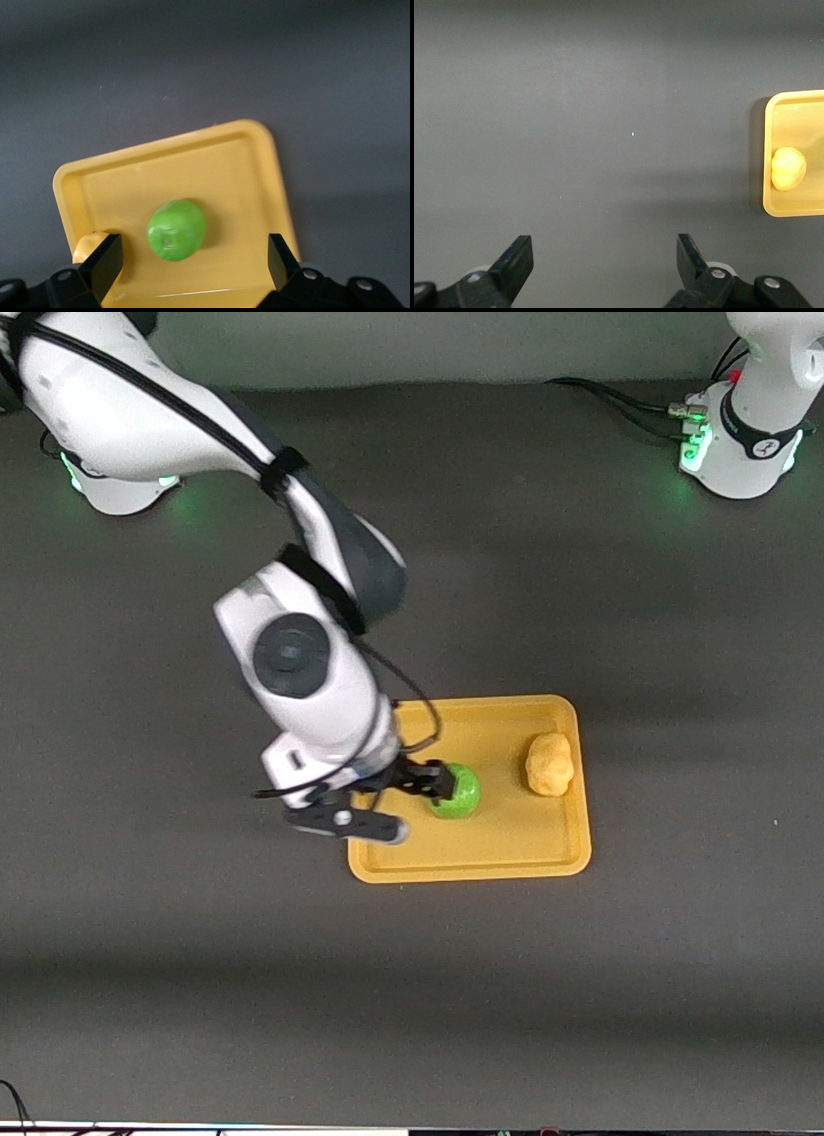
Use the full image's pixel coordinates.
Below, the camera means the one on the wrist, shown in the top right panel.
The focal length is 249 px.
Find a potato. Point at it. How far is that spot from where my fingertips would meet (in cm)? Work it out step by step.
Where the fingertips would meet: at (605, 250), depth ≈ 16.4 cm
Potato: at (787, 169), depth ≈ 49.1 cm
Ahead = object depth - fingertip depth = 49.1 - 16.4 = 32.7 cm
Right of the fingertips ≈ 34.3 cm
Down from the fingertips ≈ -3.8 cm
Total distance = √(ahead² + right² + down²) = √(32.7² + 34.3² + (-3.8)²) = 47.5 cm
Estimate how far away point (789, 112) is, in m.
0.52
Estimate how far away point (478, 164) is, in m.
0.56
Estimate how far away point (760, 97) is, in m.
0.52
